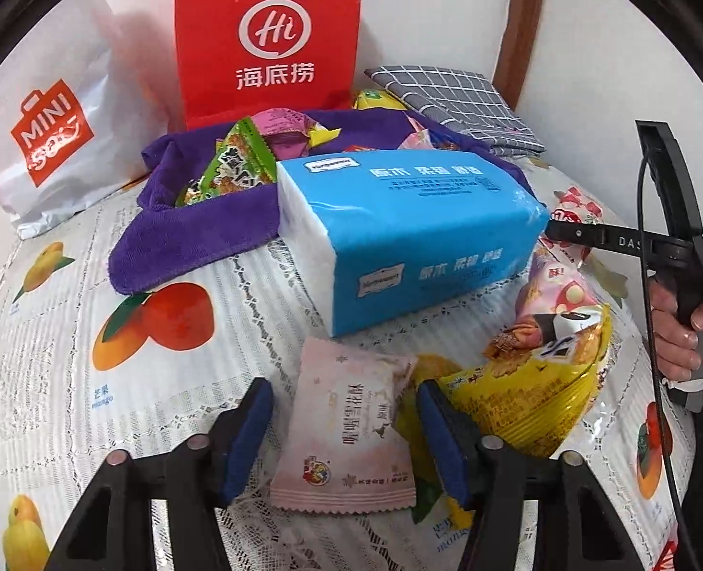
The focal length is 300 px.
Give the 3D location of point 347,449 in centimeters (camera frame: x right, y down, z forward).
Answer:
(-0.1, 5.9, 9.6)

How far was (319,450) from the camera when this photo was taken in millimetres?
96

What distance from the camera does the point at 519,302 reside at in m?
0.139

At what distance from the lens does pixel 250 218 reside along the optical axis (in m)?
0.169

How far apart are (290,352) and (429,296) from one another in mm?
77

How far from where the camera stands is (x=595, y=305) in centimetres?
10.4

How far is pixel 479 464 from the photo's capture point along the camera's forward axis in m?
0.064

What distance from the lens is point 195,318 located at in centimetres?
14.2

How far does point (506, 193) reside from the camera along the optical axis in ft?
0.498

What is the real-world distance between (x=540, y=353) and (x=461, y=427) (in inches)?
1.45

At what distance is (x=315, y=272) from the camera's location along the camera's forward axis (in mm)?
134

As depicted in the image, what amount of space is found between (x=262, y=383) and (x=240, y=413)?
0.87 inches

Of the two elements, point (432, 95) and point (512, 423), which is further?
point (432, 95)

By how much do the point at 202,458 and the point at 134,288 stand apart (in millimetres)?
130

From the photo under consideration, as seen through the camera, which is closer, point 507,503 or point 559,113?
point 507,503

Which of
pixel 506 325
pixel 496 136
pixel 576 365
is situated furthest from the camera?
pixel 496 136

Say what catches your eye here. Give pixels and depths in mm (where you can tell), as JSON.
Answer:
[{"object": "yellow snack bag", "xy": [531, 394], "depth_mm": 74}, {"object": "fruit-print tablecloth", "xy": [168, 374], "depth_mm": 117}, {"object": "pale pink snack packet", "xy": [344, 436], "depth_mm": 98}, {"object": "blue tissue pack", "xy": [412, 245], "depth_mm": 121}, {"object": "red paper bag", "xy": [268, 43]}, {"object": "white shopping bag", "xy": [48, 135]}]

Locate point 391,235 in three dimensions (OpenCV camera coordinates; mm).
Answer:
(16, -20, 115)
